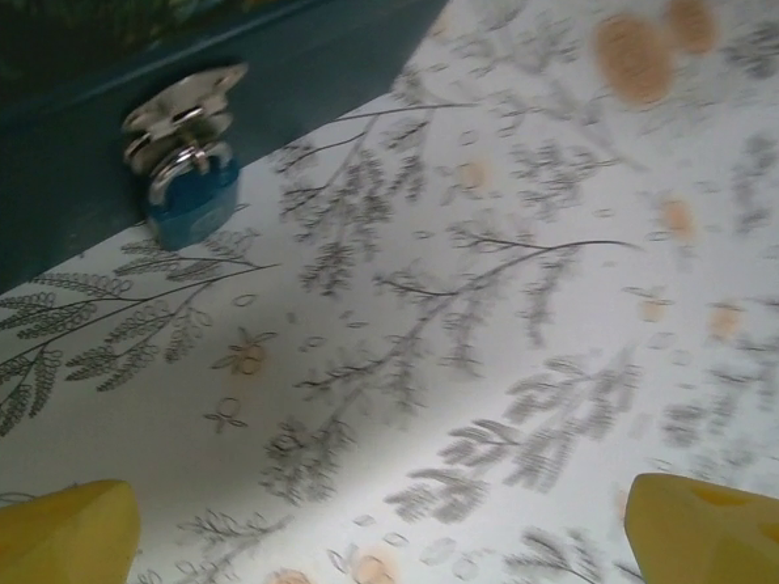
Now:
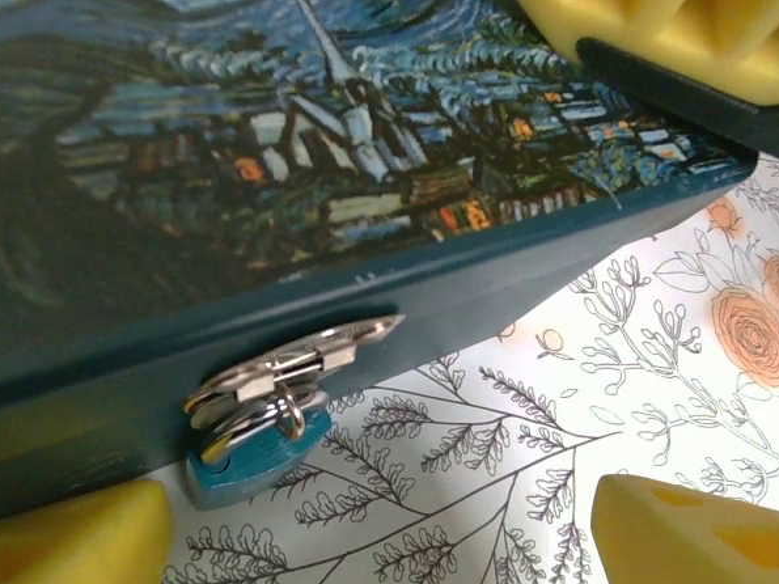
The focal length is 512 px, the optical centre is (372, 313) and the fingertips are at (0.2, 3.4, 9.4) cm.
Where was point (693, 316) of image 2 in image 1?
[577, 31]
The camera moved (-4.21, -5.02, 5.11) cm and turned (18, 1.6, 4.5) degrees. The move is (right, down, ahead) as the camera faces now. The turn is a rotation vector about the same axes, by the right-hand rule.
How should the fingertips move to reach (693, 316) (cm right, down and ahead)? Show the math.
In image 1: (577, 31)
Lens distortion: small
With the camera's turn undone = (577, 31) rotated by (-18, -1.6, -4.5) degrees = (525, 204)
Disparity in x = 525 - 693 = -168 px
Pixels from centre = 525 - 372 = 153 px
Depth = (focal length * move right - pixels from centre * move ahead) / disparity = (512 * (-4.21) - 153 * 5.11) / (-168) = (-2155.52 - 781.83) / (-168) = -2937.35 / (-168) = 17.5 cm
Right of the camera = (x - centre x) * depth / focal length = (693 - 372) * 17.5 / 512 = 11.0 cm
Down from the camera = (y - centre y) * depth / focal length = (316 - 313) * 17.5 / 512 = 0.1 cm
Offset = (right, down, depth) - fingertips = (11.0, 0.1, 17.5) - (0.2, 3.4, 9.4) = (10.8, -3.3, 8.1) cm
If I closed now, would that point be between the fingertips? no
